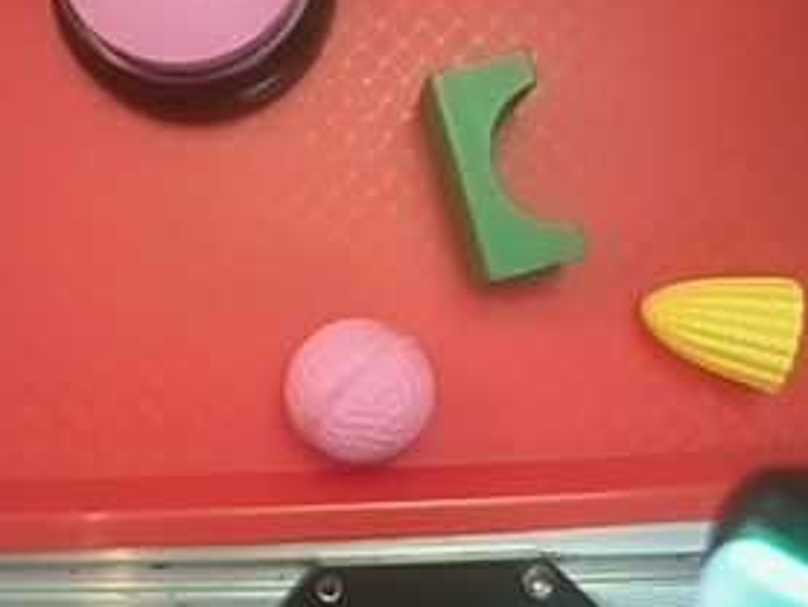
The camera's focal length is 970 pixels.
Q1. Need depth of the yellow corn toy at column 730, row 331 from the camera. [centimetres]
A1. ~27.0 cm

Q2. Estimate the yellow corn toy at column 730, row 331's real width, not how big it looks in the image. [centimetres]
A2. ~2.9 cm

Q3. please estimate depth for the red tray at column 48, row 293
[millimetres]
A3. ~290 mm

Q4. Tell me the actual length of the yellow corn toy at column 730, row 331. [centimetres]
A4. ~4.0 cm

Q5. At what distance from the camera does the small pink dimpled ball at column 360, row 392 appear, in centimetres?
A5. ~25.7 cm

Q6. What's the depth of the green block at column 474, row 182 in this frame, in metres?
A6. ~0.269 m

